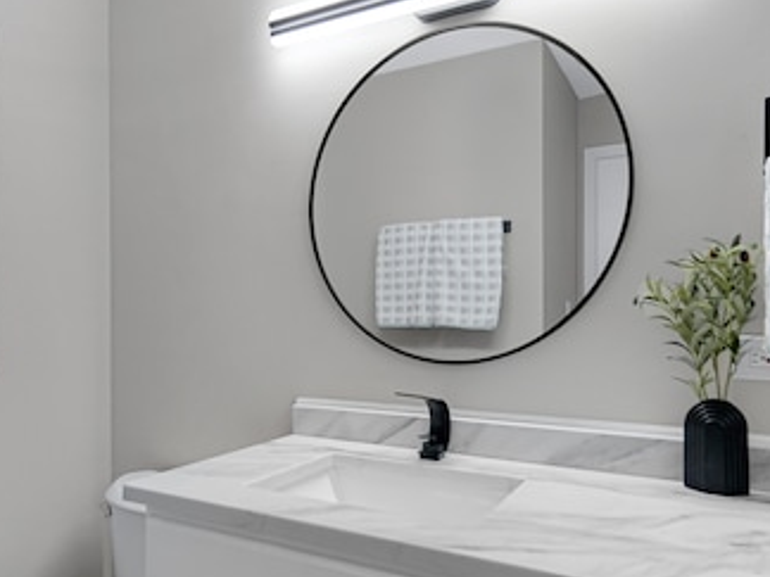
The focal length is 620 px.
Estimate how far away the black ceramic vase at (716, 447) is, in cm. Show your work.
Opposite edges: (716, 398), (716, 495)
True span ≈ 16.9 cm
Apparent span = 495 - 398 = 97 px
Distance = focal length * true span / apparent span = 620 * 16.9 / 97 = 108.0 cm
